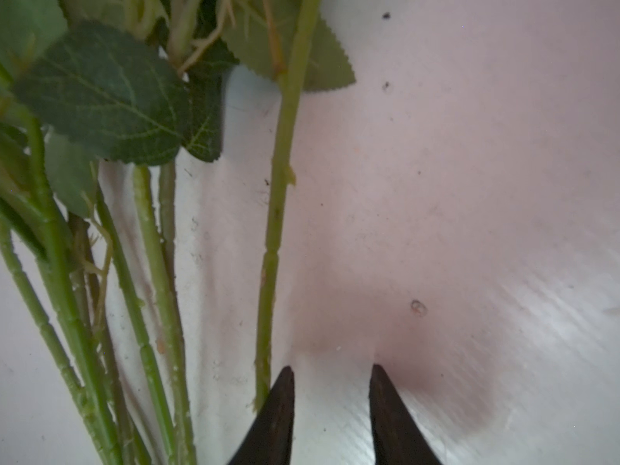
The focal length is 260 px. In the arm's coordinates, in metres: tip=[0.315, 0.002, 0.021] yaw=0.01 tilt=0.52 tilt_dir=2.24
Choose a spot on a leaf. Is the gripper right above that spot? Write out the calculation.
Leaf: pixel (100, 86)
Where the gripper would land: (332, 365)
Error right in the picture ~ -0.048 m
Error up in the picture ~ 0.088 m
Picture right, in the arm's axes = (cos(yaw), sin(yaw)) = (cos(0.01), sin(0.01)) = (1.000, 0.010)
Picture up, in the arm's axes = (-sin(yaw), cos(yaw)) = (-0.010, 1.000)
Move = error right * picture right + error up * picture up = -0.048 * (1.000, 0.010) + 0.088 * (-0.010, 1.000) = (-0.049, 0.088) m
New position = tip + move = (0.315, 0.002) + (-0.049, 0.088) = (0.266, 0.090) m
Distance to move = sqrt((-0.049)**2 + 0.088**2) = 0.101 m
Lined up (within 0.02 m)? 0.101 >= 0.02, so no
